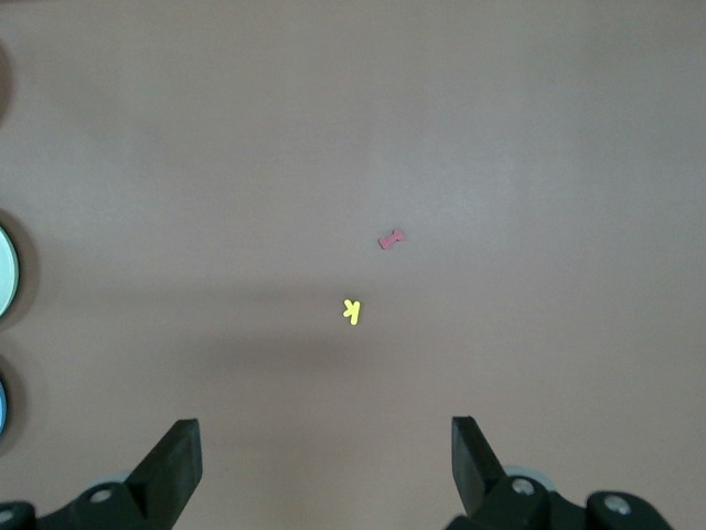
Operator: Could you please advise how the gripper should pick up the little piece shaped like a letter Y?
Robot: Please close the fingers gently around its stem, keeping them low to the surface because the piece is small and thin.
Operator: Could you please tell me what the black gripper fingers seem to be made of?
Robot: They seem to be made of rigid black plastic, though it's hard to be certain.
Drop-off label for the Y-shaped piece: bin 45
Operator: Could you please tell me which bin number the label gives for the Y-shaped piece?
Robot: The label says the piece should go in bin 45.
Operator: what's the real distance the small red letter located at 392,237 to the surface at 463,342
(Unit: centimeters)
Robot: 18.0 centimeters.
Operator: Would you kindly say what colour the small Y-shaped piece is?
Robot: Bright yellow
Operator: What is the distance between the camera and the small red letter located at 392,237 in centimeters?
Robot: 59.8 centimeters.
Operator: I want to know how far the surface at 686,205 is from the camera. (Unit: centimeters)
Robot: 57.1 centimeters.
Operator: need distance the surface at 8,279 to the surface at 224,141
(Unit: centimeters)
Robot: 37.9 centimeters.
